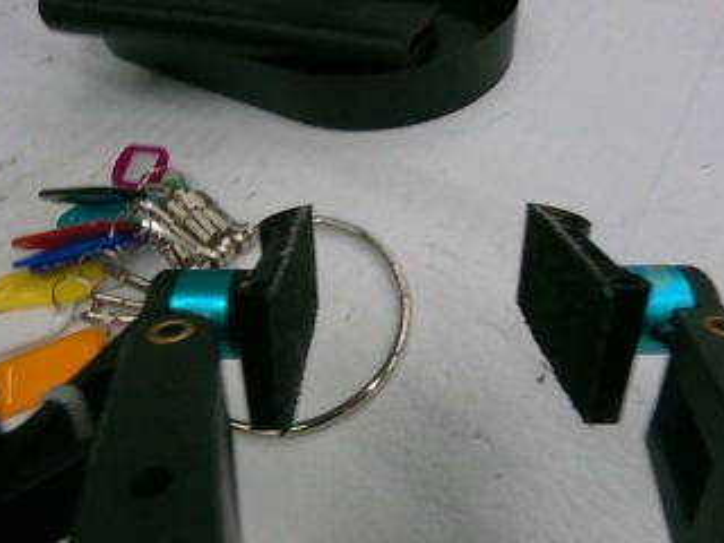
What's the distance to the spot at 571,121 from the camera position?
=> Looks like 22 cm.
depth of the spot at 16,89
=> 31 cm or so.
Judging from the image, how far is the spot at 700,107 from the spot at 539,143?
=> About 8 cm apart.
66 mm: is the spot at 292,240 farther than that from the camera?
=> Yes.
